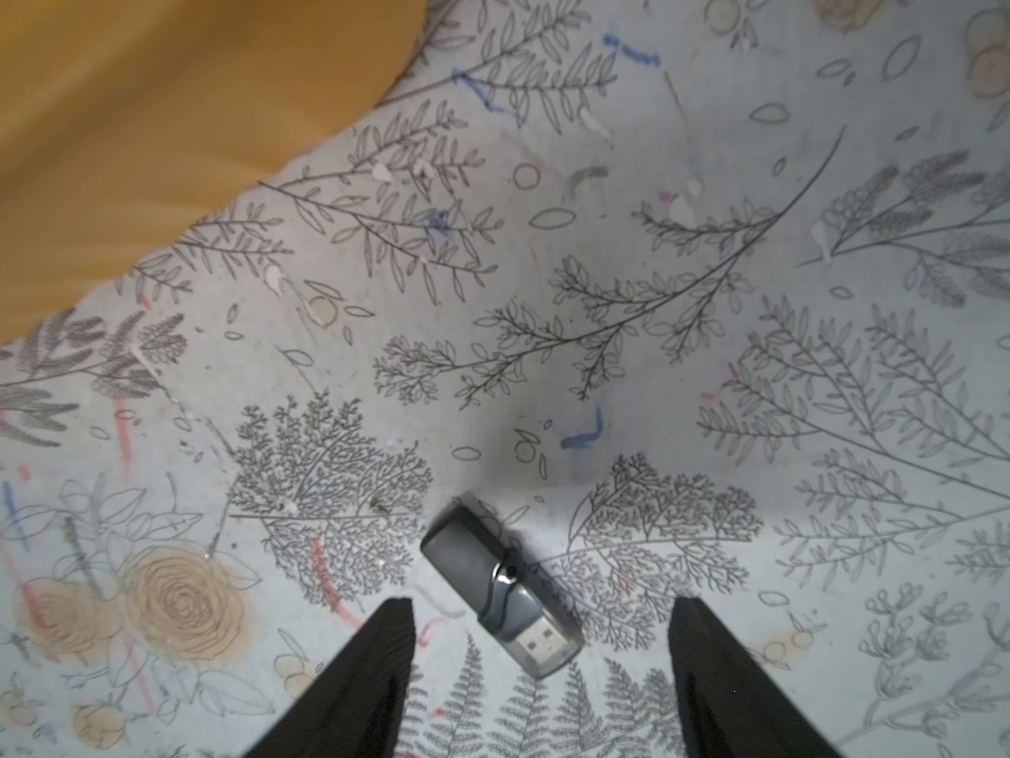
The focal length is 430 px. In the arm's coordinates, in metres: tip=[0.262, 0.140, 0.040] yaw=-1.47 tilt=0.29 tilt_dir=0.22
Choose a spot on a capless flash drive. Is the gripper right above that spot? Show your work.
Capless flash drive: at (502, 588)
Going straight down, the gripper lands at: (547, 543)
Offset right in the image ~ -0.012 m
Offset up in the image ~ -0.008 m
Image right, in the arm's axes = (cos(yaw), sin(yaw)) = (cos(-1.47), sin(-1.47)) = (0.101, -0.995)
Image up, in the arm's axes = (-sin(yaw), cos(yaw)) = (0.995, 0.101)
Move = offset right * image right + offset up * image up = -0.012 * (0.101, -0.995) + (-0.008) * (0.995, 0.101) = (-0.009, 0.011) m
New position = tip + move = (0.262, 0.140) + (-0.009, 0.011) = (0.253, 0.151) m
Distance to move = sqrt((-0.009)**2 + 0.011**2) = 0.014 m
Lined up (within 0.02 m)? 0.014 < 0.02, so yes
